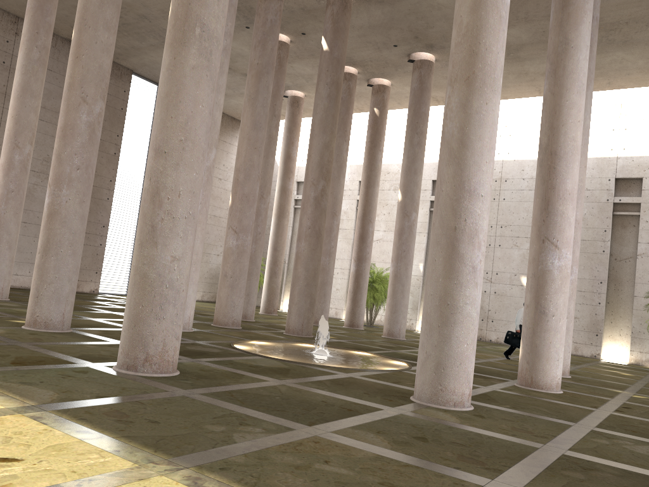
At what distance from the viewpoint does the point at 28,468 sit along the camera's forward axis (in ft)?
12.0

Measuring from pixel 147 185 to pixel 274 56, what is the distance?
10544 mm

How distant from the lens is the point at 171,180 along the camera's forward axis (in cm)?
757

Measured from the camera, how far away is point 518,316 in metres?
17.0

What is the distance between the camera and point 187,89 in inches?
302

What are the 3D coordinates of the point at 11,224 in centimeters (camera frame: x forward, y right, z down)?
(1623, -903, -56)

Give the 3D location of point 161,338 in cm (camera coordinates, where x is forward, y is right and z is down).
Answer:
(746, -216, 127)

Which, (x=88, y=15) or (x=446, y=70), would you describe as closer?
(x=88, y=15)

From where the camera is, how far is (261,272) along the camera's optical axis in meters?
32.6

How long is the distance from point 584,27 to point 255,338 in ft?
32.6

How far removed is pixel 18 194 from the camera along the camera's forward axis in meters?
16.3

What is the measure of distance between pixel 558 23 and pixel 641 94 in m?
14.3

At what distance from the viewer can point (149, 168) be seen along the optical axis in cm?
768

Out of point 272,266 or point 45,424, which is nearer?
point 45,424

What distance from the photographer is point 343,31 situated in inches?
667

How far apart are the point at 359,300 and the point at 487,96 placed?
51.3 ft

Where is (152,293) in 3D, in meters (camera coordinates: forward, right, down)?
(7.44, -2.28, 0.66)

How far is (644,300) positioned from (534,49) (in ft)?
34.5

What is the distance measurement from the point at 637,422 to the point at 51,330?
10058mm

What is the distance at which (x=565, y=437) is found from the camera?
6.67m

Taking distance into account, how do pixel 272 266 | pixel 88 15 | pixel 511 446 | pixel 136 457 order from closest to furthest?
1. pixel 136 457
2. pixel 511 446
3. pixel 88 15
4. pixel 272 266

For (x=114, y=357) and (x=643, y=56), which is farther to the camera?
(x=643, y=56)

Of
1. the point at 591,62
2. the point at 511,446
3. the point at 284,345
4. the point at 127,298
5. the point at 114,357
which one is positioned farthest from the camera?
the point at 591,62
